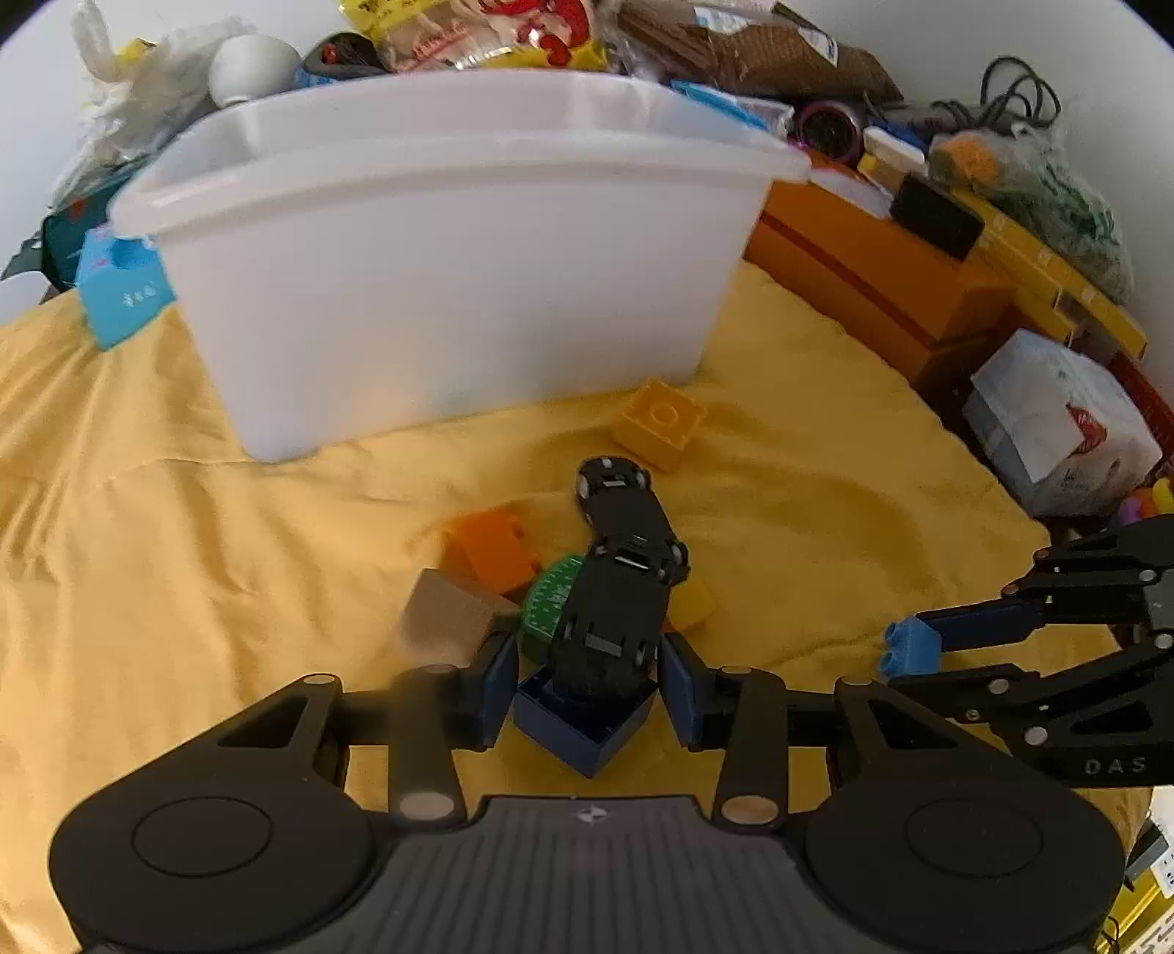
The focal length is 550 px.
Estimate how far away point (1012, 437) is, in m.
0.272
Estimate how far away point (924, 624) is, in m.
0.180
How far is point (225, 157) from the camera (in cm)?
18.5
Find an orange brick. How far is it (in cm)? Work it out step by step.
Location: (662, 419)
Edge pixels: (627, 404), (689, 440)
Size in pixels = sqrt((689 - 627)^2 + (440 - 404)^2) = 72 px
Actual size ≈ 3.1 cm
Depth = focal length * actual size / size in pixels = 550 * 3.1 / 72 = 23.7 cm
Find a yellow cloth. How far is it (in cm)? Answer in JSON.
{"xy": [177, 577], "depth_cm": 16.6}
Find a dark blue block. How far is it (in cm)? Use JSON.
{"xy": [585, 737], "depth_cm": 14.1}
